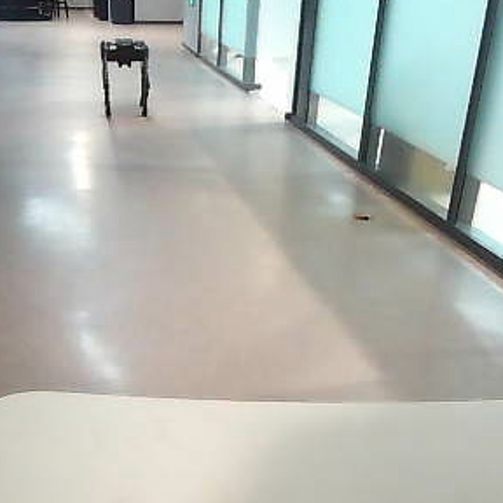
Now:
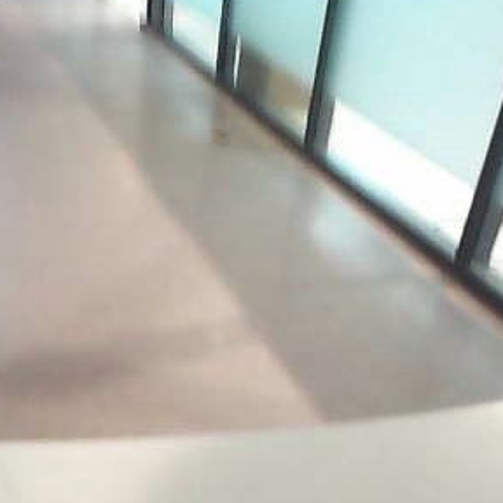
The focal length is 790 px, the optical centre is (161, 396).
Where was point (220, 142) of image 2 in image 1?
[361, 222]
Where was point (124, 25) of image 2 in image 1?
[271, 119]
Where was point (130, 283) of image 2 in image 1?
[267, 347]
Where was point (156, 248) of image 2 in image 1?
[293, 317]
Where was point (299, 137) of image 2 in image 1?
[441, 217]
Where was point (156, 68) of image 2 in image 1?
[299, 157]
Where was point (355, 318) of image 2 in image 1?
[498, 386]
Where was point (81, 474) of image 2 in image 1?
[222, 423]
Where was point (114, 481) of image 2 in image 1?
[252, 430]
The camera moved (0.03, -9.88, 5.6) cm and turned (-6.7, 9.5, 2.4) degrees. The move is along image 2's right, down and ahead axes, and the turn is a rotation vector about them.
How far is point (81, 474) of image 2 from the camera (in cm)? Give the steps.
Same point in image 1: (222, 423)
Lens distortion: small
Without the rotation = (222, 423) rotated by (6.7, -9.5, -2.4) degrees = (90, 330)
Disparity in y = 330 − 474 = -144 px
Pixels from centre = 330 − 396 = -66 px
Depth = (focal length × move down − pixels from centre × move ahead) / disparity = (790 × (-9.88) − (-66) × 5.6) / (-144) = (-7805.2 − (-369.6)) / (-144) = -7435.6 / (-144) = 51.6 cm
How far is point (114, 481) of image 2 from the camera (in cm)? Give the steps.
Same point in image 1: (252, 430)
Lens distortion: small
Without the rotation = (252, 430) rotated by (6.7, -9.5, -2.4) degrees = (120, 336)
Disparity in y = 336 − 481 = -145 px
Pixels from centre = 336 − 396 = -60 px
Depth = (focal length × move down − pixels from centre × move ahead) / disparity = (790 × (-9.88) − (-60) × 5.6) / (-145) = (-7805.2 − (-336)) / (-145) = -7469.2 / (-145) = 51.5 cm
